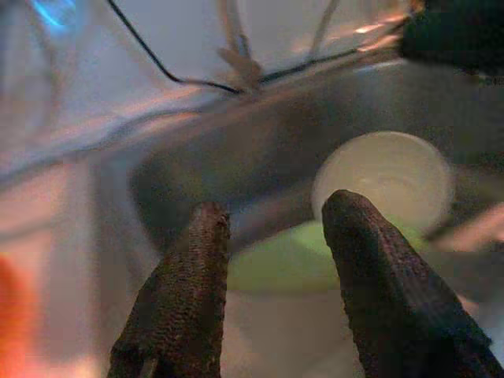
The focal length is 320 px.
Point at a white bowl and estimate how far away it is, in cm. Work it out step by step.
Pixel: (394, 168)
Edge pixels: (319, 170), (452, 188)
Apparent span = sqrt((452 - 319)**2 + (188 - 170)**2) = 134 px
Real span ~ 16.3 cm
Depth = focal length * real span / apparent span = 320 * 16.3 / 134 = 38.9 cm
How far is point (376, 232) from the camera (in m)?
0.075
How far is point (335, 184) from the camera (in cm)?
44.5
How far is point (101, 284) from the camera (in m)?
0.172
